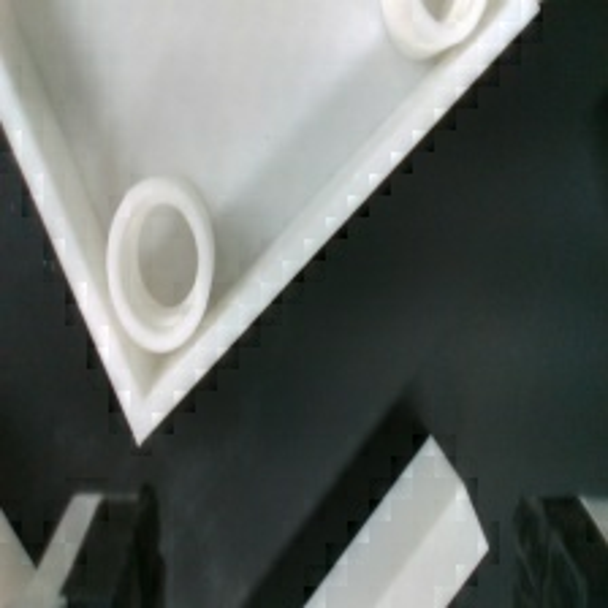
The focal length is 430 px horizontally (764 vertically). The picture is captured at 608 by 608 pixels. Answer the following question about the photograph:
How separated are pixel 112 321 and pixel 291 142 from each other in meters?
0.075

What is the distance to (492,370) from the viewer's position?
0.645ft

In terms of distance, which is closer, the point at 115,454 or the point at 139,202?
the point at 139,202

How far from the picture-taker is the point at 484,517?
20.4 centimetres

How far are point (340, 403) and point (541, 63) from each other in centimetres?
11.9

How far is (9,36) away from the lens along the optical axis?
0.461ft

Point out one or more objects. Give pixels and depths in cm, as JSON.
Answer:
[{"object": "square panel", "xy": [272, 109], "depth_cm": 16.7}]

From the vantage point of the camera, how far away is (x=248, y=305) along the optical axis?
14.6cm

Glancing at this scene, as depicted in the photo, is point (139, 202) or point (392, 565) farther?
point (392, 565)

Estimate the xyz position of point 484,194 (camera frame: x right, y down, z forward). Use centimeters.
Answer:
(7.6, -2.6, 18.7)

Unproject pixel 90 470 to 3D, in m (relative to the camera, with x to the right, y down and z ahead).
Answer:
(-0.086, 0.038, 0.171)

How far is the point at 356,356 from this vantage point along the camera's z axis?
0.185 meters

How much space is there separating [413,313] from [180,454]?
0.343 ft

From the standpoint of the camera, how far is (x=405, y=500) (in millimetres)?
182

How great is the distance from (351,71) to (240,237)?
0.058 m

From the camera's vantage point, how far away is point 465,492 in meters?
0.171

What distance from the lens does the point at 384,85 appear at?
173 mm

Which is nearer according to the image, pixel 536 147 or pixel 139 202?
pixel 139 202
